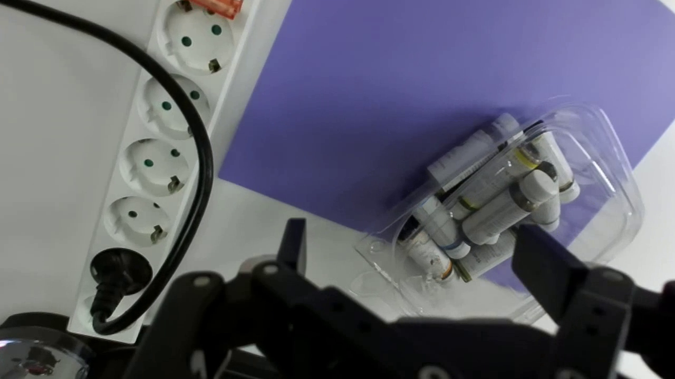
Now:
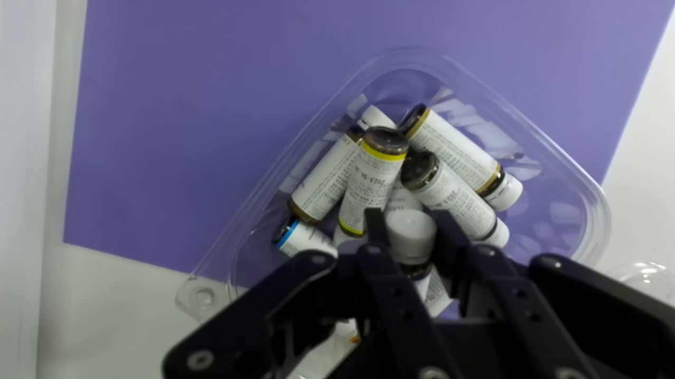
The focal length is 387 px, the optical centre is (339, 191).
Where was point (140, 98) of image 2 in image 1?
[326, 68]
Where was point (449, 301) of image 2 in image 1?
[508, 257]
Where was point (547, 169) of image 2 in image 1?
[592, 178]
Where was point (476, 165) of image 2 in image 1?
[564, 173]
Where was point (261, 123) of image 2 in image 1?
[417, 109]
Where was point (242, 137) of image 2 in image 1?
[398, 117]
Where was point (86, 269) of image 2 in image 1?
[231, 200]
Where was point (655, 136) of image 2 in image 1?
[658, 166]
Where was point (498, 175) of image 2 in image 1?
[571, 181]
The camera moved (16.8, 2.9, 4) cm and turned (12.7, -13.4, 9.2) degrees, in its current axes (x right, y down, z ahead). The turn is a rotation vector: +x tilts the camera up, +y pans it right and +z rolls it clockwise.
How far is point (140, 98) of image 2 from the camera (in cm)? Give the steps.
In image 1: (326, 68)
Lens distortion: small
With the camera's turn undone = (326, 68) rotated by (-12.7, 13.4, -9.2) degrees = (404, 153)
Disparity in x = 404 - 140 = 264 px
Pixels from centre = 404 - 339 = 65 px
Depth = (focal length * move right - pixels from centre * move ahead) / disparity = (387 * 16.8 - 65 * 4) / 264 = (6501.6 - 260) / 264 = 6241.6 / 264 = 23.6 cm
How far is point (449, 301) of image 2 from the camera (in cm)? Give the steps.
In image 1: (508, 257)
Lens distortion: small
With the camera's turn undone = (508, 257) rotated by (-12.7, 13.4, -9.2) degrees = (665, 325)
Disparity in x = 665 - 449 = 216 px
Pixels from centre = 665 - 339 = 326 px
Depth = (focal length * move right - pixels from centre * move ahead) / disparity = (387 * 16.8 - 326 * 4) / 216 = (6501.6 - 1304) / 216 = 5197.6 / 216 = 24.1 cm
